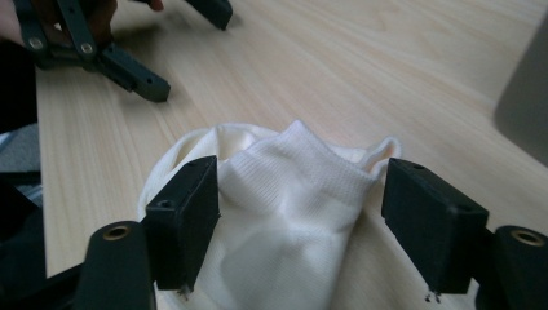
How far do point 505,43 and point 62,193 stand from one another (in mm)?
269

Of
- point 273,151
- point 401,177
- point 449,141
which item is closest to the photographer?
point 401,177

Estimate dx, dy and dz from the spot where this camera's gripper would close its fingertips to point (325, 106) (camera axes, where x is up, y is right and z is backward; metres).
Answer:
(0.034, 0.020, -0.046)

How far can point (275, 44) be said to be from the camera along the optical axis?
20.1 cm

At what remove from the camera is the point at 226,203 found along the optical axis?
103mm

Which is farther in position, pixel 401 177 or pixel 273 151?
pixel 273 151

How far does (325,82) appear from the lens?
0.554ft

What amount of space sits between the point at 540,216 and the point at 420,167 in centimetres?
6.3

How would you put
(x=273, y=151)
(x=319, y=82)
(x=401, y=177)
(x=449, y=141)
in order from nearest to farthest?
1. (x=401, y=177)
2. (x=273, y=151)
3. (x=449, y=141)
4. (x=319, y=82)

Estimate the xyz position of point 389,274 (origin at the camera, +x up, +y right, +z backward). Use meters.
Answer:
(-0.045, 0.044, -0.106)

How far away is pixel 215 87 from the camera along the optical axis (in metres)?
0.189

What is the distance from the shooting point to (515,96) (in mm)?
110

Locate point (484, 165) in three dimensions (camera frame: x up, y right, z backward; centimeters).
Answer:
(-0.5, 9.1, -12.0)

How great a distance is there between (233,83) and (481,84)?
0.463ft

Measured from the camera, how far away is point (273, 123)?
0.160 m

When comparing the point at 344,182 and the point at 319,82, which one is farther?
the point at 319,82

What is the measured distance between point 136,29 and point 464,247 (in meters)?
0.301

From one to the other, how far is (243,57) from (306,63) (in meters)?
0.048

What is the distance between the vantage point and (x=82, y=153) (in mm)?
183

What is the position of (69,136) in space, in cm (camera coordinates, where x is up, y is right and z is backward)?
(1.3, -14.4, -19.7)

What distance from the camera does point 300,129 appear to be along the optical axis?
10.7 cm

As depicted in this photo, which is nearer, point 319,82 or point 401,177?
point 401,177

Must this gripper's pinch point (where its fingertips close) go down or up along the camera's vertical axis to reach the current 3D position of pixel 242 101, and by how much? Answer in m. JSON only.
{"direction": "up", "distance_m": 0.040}

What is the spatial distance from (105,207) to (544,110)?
0.203 metres

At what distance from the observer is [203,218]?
3.17 inches

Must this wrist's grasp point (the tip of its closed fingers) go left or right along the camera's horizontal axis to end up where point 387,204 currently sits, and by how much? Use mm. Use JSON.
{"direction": "right", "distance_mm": 29}

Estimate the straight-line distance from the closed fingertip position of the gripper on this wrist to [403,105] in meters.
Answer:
0.076
